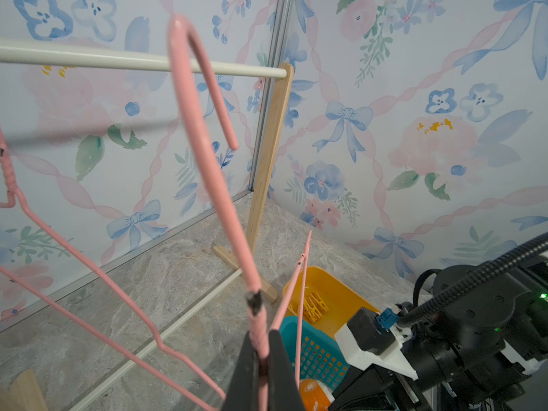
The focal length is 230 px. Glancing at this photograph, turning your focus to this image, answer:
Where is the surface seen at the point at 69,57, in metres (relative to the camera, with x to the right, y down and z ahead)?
(-0.147, -0.100, 0.159)

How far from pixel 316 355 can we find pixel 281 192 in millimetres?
616

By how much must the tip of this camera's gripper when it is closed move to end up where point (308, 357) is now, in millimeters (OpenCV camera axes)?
(67, 216, 336)

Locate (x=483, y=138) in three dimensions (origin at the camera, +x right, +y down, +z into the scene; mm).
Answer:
(500, -150, 578)

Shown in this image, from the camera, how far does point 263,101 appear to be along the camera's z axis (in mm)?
821

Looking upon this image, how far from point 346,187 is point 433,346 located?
58.1 cm

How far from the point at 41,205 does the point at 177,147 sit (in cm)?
29.9

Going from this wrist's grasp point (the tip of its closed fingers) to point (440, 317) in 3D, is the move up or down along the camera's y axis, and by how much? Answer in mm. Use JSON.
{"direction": "down", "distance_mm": 53}

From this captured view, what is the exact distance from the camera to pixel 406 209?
72.4 cm

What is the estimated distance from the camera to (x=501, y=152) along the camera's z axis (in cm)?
57.2

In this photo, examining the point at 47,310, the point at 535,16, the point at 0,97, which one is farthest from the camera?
the point at 535,16

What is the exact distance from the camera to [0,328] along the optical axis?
1.279ft

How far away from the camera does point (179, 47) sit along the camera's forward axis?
52 millimetres

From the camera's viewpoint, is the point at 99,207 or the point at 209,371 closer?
the point at 209,371

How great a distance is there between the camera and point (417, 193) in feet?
2.275

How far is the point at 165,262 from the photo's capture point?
57.9 cm

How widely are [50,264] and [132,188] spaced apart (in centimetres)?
21.2

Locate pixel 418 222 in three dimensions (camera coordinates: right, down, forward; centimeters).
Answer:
(43.6, 5.0, 71.9)

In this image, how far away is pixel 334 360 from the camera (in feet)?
1.310

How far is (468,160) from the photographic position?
60.7cm

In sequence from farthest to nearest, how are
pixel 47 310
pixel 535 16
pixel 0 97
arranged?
pixel 535 16, pixel 47 310, pixel 0 97

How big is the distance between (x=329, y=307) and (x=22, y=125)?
68.9 centimetres

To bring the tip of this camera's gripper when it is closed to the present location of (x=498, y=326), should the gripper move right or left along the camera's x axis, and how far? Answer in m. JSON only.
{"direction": "right", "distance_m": 0.194}

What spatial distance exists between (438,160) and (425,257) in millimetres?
287

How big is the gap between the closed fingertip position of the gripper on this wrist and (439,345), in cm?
26.4

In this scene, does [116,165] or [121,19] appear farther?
[116,165]

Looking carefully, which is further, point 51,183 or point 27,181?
point 51,183
